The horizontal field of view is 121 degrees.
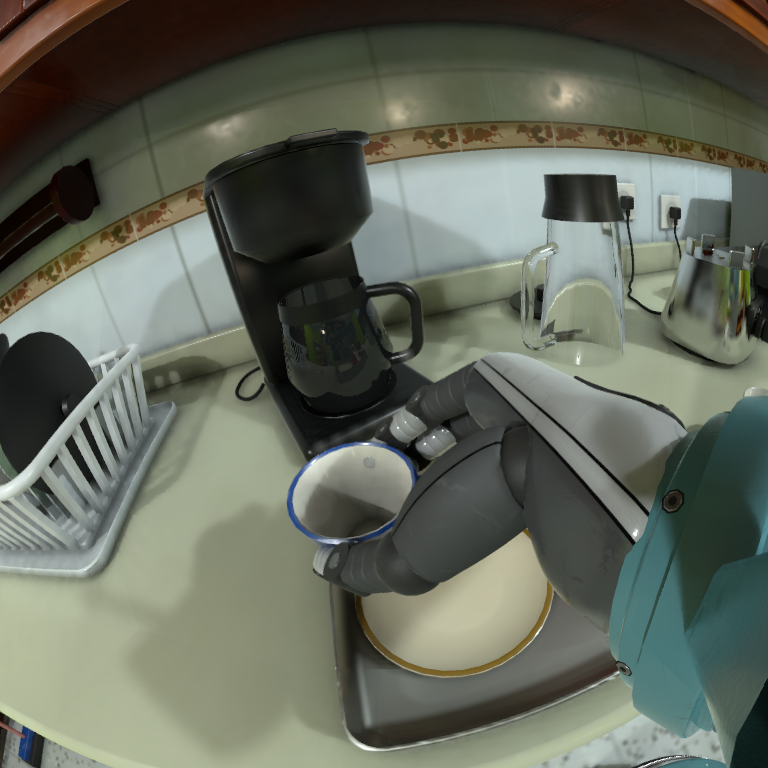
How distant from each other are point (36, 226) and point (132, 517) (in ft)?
1.744

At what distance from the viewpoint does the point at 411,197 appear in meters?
0.565

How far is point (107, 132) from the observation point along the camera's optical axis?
1.309ft

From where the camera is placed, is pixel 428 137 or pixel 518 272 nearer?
pixel 428 137

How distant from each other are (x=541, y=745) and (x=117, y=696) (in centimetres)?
31.2

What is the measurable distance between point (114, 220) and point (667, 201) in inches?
46.36

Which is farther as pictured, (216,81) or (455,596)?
(216,81)

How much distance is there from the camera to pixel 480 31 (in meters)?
0.411

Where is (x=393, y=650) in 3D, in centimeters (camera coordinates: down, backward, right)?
(16.4, -18.2, 0.6)

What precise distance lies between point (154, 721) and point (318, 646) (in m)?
0.153

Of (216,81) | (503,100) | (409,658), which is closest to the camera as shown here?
(409,658)

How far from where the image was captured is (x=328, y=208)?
10.98 inches

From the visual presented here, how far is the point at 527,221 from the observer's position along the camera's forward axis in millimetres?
610

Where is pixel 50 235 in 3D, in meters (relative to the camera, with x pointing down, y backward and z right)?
(-0.290, -0.451, -0.651)

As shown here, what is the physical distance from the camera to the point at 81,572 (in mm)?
255

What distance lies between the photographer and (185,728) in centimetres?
14.4

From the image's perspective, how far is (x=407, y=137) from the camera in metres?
0.510

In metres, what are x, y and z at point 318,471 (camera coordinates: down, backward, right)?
(0.045, -0.179, -0.033)

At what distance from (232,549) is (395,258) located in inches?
20.53

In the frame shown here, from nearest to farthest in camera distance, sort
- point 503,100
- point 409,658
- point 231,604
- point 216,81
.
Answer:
point 409,658
point 231,604
point 216,81
point 503,100

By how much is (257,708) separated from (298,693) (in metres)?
0.033

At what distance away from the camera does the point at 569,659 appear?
0.159 metres

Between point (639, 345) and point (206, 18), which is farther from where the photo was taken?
point (639, 345)
